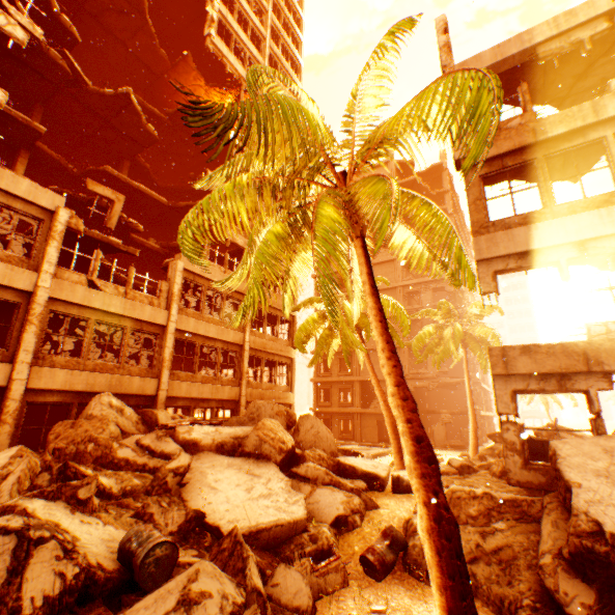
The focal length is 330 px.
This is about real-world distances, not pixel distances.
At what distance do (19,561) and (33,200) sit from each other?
1154 cm

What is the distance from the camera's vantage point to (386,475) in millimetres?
10563

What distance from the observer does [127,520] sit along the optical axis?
5.83 m

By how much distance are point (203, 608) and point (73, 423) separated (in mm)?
9182

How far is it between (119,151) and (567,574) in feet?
87.6

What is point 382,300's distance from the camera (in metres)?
17.8

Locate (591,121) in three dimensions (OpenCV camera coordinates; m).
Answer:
(6.99, -4.56, 8.39)

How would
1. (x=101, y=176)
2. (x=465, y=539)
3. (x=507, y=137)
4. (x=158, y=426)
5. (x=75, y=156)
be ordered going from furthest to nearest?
(x=75, y=156) > (x=101, y=176) > (x=158, y=426) > (x=507, y=137) > (x=465, y=539)

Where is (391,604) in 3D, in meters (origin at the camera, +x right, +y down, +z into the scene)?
(1.40, 4.95, 5.53)

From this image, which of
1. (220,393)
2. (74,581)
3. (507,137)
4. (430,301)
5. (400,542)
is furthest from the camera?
(430,301)

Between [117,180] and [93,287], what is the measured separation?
9464mm

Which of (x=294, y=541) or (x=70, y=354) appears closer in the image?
(x=294, y=541)

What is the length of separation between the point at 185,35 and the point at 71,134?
10.7 m

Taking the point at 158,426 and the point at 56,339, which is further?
the point at 56,339

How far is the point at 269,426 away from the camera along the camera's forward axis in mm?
10486

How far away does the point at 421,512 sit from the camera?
134 inches

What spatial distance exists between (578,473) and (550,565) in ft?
5.01

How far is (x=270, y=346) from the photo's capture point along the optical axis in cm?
2072

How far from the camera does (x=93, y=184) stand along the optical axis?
15.1m

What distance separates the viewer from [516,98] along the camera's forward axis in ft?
37.5

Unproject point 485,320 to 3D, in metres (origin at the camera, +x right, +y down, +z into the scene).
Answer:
(35.70, 2.79, 67.43)

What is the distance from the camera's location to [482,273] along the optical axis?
887 centimetres

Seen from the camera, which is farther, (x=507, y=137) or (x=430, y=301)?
(x=430, y=301)
